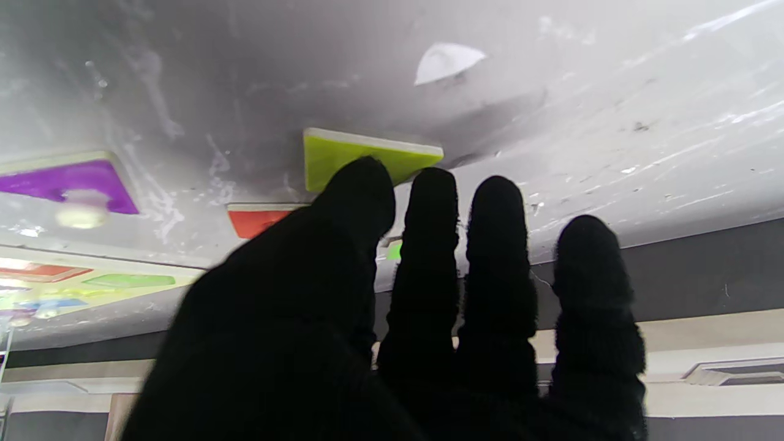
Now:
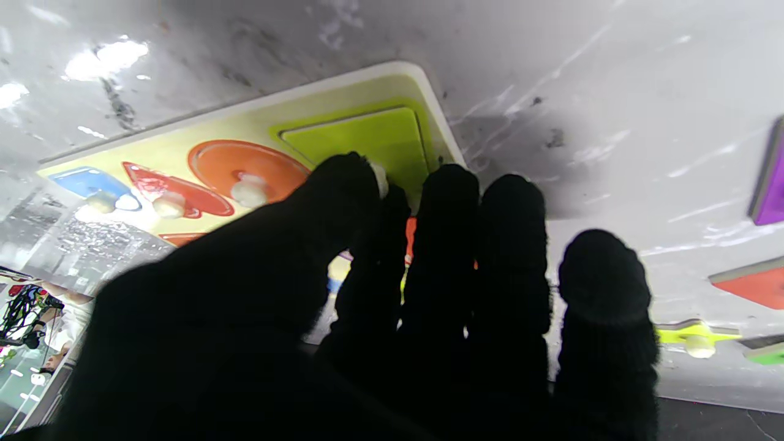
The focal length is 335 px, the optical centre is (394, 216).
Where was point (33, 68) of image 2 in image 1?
out of view
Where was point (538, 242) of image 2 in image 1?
on the gripper
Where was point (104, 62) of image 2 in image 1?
out of view
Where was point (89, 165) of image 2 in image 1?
out of view
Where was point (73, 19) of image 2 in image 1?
out of view
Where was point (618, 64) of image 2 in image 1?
out of view
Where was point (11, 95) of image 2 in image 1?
out of view
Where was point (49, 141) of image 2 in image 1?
out of view
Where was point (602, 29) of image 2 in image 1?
out of view
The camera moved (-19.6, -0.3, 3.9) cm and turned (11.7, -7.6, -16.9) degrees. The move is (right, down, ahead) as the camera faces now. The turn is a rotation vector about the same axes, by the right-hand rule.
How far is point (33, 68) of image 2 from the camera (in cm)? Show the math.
In image 1: out of view, so can't triangulate
Depth by eye ≈ 11.2 cm
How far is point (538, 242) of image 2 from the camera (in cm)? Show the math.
In image 1: it moves with the camera, so can't triangulate
Depth by eye ≈ 9.5 cm
